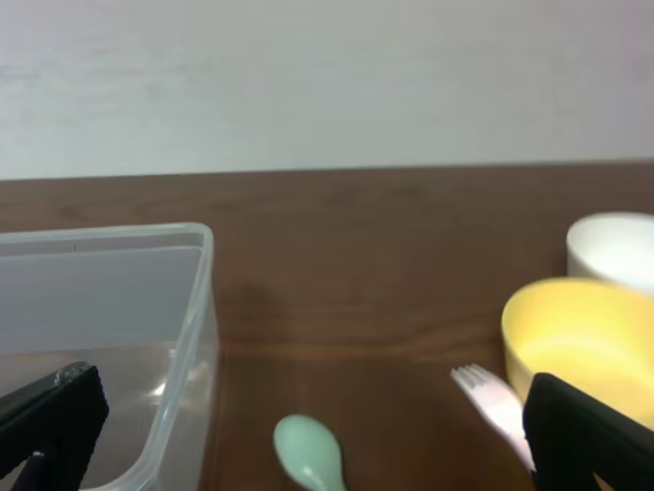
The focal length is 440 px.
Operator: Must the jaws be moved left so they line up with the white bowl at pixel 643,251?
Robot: no
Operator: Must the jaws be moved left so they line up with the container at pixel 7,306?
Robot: yes
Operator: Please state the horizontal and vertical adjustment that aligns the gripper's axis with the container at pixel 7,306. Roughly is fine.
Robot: 219 millimetres left, 102 millimetres down
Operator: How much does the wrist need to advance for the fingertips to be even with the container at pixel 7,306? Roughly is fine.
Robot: 197 millimetres
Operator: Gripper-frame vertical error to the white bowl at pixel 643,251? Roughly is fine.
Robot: 92 millimetres down
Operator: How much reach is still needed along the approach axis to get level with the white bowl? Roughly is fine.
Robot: 271 millimetres
